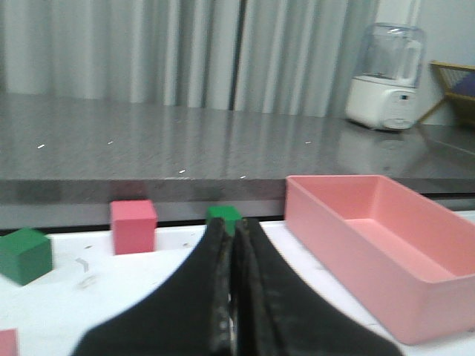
Operator: Pulling the green cube at pixel column 25, row 248 toward the side edge of the photo it's closest to: left or right? Answer in JSON.
Robot: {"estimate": "left"}
Operator: Suppose a light puff of air blows the green cube at pixel column 25, row 248 slightly toward the camera's left. Do the green cube at pixel column 25, row 248 and the pink cube at pixel column 132, row 216 end up further apart or closer together? Answer in JSON.
Robot: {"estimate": "further apart"}
